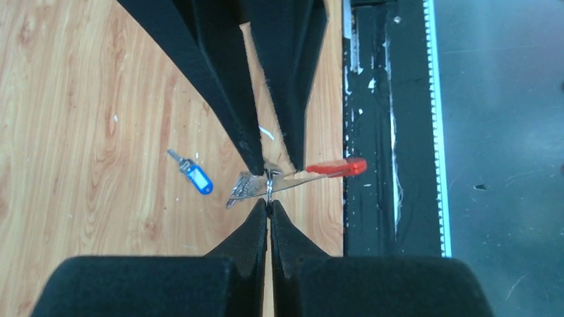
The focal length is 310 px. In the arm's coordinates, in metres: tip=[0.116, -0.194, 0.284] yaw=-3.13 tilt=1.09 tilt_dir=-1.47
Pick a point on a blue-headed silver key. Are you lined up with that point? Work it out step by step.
Blue-headed silver key: at (190, 169)
Spot straight below the gripper: (302, 220)
Error right in the picture ≈ -0.160 m
Error up in the picture ≈ 0.070 m
Picture right, in the arm's axes = (cos(yaw), sin(yaw)) = (cos(-3.13), sin(-3.13)) = (-1.000, -0.012)
Picture up, in the arm's axes = (-sin(yaw), cos(yaw)) = (0.012, -1.000)
Move = error right × picture right + error up × picture up = -0.160 × (-1.000, -0.012) + 0.070 × (0.012, -1.000) = (0.161, -0.068) m
Goal = tip + move = (0.116, -0.194) + (0.161, -0.068) = (0.277, -0.262) m
Length of the move = √(0.161² + (-0.068)²) = 0.175 m
Lined up (within 0.02 m)? 0.175 ≥ 0.02, so no
